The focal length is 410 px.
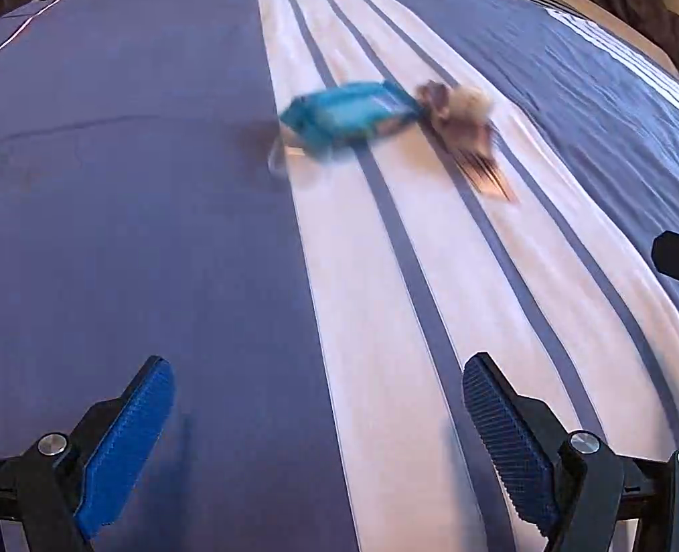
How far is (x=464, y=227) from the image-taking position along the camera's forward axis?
0.683ft

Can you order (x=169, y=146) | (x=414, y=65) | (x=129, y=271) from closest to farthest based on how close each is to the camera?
(x=129, y=271), (x=169, y=146), (x=414, y=65)

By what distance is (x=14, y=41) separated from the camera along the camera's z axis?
0.364 meters

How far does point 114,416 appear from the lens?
3.22 inches

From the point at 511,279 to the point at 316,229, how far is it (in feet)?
0.322

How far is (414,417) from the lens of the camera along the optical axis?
0.142m

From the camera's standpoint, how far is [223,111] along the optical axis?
260 millimetres

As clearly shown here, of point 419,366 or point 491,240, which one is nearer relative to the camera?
point 419,366

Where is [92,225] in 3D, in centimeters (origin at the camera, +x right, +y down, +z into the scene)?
(-12.7, -2.5, 18.4)

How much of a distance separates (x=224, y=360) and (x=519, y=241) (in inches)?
6.22

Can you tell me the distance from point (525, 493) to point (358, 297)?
0.113 m

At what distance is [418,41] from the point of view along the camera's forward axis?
38.4 centimetres

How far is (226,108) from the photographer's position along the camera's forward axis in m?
0.262

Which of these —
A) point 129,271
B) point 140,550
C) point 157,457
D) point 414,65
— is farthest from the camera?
point 414,65

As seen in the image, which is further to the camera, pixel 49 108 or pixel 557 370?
pixel 49 108

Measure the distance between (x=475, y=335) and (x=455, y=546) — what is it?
87 millimetres

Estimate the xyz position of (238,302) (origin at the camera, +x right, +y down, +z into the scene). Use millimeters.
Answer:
(-41, 11, 167)

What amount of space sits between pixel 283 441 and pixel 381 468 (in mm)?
35

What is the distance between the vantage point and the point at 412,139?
0.256 m

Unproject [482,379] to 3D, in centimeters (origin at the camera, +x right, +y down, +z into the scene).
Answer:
(3.9, 2.8, 10.5)

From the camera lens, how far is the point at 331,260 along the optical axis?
0.610ft

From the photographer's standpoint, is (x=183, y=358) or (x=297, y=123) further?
(x=297, y=123)

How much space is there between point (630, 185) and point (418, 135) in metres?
0.174
